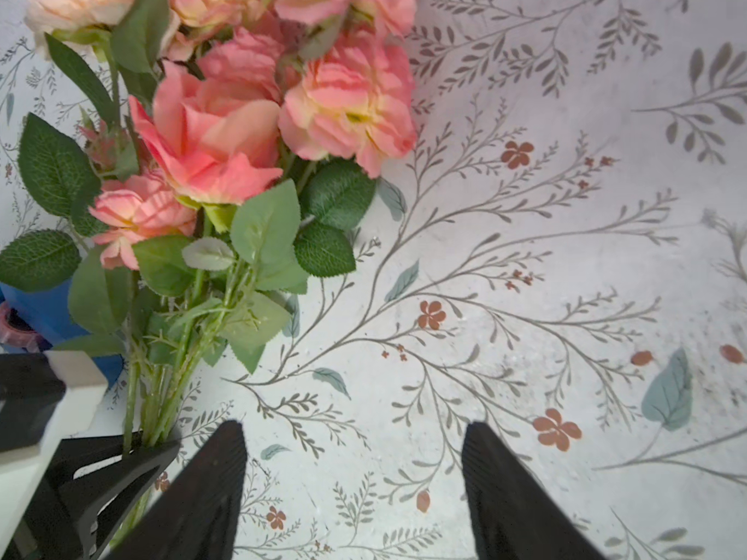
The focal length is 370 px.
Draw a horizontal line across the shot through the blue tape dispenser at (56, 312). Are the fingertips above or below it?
below
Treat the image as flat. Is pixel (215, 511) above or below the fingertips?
below
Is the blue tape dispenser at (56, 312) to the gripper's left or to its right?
left
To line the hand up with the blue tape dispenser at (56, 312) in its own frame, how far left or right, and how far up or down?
left 9.3 in, down 3.6 in
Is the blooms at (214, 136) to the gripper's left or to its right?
left
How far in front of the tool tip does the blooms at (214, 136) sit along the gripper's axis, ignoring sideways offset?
3.9 in
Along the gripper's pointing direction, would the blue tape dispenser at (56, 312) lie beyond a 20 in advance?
no
